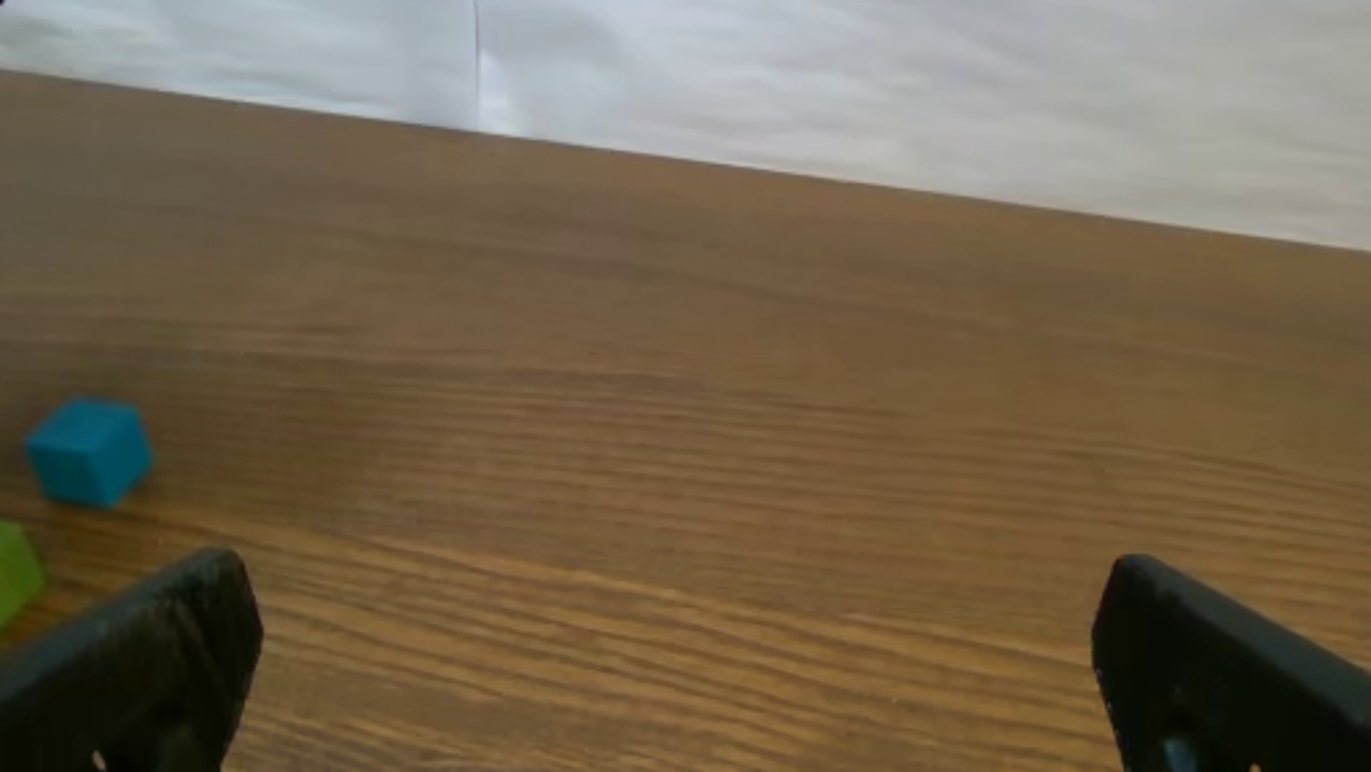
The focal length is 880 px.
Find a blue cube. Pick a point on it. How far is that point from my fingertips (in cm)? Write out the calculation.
Where the fingertips would meet: at (673, 597), depth ≈ 9.9 cm
Blue cube: at (92, 455), depth ≈ 31.3 cm
Forward = object depth − fingertip depth = 31.3 − 9.9 = 21.4 cm
Right of the fingertips ≈ -20.7 cm
Down from the fingertips ≈ 1.6 cm
Straight-line distance = √(forward² + right² + down²) = √(21.4² + (-20.7)² + 1.6²) = 29.8 cm
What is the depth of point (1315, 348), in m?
0.49
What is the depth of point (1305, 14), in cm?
52.2
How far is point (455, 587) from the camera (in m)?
0.30
